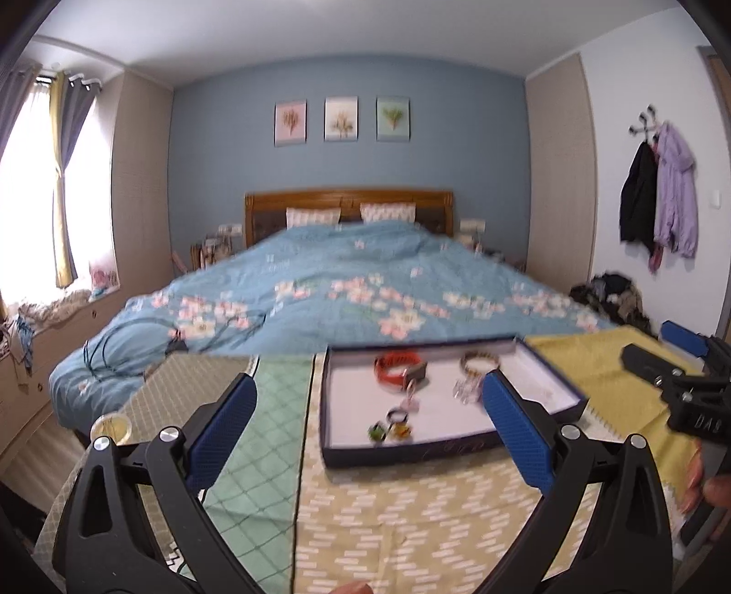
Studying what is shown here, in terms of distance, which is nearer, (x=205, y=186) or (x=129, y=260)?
(x=129, y=260)

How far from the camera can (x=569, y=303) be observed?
34.15 inches

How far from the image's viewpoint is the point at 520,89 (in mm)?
1999

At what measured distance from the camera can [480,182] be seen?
2.321 m

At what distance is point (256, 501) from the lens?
0.577 ft

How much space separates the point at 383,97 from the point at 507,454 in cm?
265.9

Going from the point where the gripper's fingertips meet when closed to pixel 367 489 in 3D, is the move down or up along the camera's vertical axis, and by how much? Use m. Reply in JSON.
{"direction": "down", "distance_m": 0.133}

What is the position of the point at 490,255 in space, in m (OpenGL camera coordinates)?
(1.140, 0.366, -2.437)

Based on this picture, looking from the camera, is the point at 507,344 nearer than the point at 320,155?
Yes

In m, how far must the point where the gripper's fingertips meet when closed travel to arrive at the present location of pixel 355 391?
0.224

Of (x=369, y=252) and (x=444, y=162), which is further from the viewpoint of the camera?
(x=444, y=162)

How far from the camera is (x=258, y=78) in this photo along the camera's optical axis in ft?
6.357

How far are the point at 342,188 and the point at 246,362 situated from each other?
2.119 meters

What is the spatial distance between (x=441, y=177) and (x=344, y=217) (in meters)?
0.938

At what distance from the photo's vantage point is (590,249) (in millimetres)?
1609

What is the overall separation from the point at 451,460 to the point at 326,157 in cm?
245.2

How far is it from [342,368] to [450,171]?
238.7cm

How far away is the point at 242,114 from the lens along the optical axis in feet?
6.718

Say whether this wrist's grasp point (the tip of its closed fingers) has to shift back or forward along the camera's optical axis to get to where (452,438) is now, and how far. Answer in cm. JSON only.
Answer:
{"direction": "forward", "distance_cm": 8.9}

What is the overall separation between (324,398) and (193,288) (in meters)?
1.029

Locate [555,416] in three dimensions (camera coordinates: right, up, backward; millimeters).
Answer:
(201, -130, -232)

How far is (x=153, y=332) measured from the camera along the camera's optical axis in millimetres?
624

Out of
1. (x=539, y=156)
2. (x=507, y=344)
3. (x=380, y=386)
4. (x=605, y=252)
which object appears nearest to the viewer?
(x=380, y=386)

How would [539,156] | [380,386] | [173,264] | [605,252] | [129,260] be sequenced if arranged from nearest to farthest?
[380,386] → [605,252] → [129,260] → [539,156] → [173,264]

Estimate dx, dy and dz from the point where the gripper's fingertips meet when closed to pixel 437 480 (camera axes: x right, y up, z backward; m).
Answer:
(0.061, -0.132, -0.076)

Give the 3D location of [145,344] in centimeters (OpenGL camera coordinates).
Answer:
(-60.3, -13.5, -57.6)

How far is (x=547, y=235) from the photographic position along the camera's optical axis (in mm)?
2166
